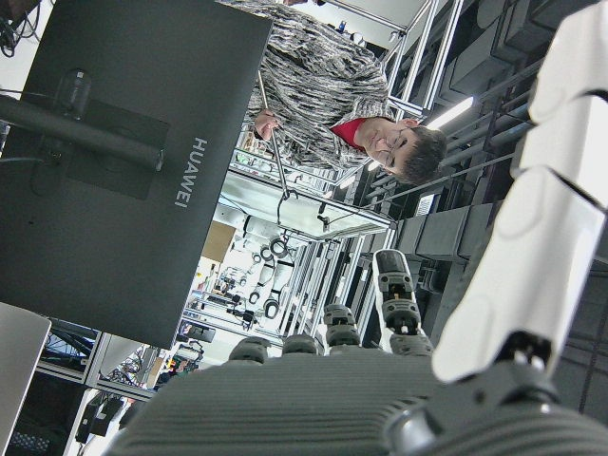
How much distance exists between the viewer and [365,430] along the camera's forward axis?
0.087 meters

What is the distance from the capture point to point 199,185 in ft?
2.170

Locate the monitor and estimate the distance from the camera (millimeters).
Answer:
(214, 104), 665 millimeters

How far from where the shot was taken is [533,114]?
100 mm

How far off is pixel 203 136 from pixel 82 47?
0.725ft

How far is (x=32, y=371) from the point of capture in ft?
2.352

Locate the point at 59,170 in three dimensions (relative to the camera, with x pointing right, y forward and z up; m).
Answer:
(-0.360, 0.643, 0.089)

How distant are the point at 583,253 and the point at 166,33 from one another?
703 millimetres

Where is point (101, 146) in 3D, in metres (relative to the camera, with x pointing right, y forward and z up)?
(-0.268, 0.577, 0.111)

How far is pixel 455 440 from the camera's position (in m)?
0.074

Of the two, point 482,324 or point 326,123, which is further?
point 326,123

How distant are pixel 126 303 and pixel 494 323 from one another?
652 mm

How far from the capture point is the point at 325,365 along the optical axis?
107mm

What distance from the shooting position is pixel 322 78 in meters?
1.649

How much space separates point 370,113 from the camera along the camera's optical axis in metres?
1.685

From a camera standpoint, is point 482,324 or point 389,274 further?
point 389,274

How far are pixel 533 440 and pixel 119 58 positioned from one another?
72.3cm
